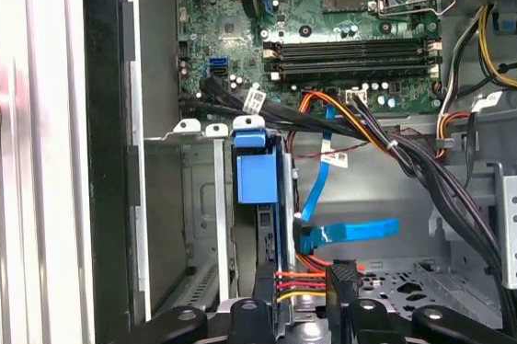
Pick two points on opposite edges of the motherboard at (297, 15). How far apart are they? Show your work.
Physical size ≈ 24.3 cm
Edges: (178, 15), (436, 15)
Apparent size = 436 - 178 = 258 px
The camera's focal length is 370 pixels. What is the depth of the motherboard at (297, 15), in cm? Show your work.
Distance = focal length · physical size / apparent size = 370 · 24.3 / 258 = 34.8 cm
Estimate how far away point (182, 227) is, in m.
0.347
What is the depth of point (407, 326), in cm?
11.2
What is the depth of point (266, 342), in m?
0.090
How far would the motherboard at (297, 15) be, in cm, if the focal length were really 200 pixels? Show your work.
Distance = focal length · physical size / apparent size = 200 · 24.3 / 258 = 18.8 cm
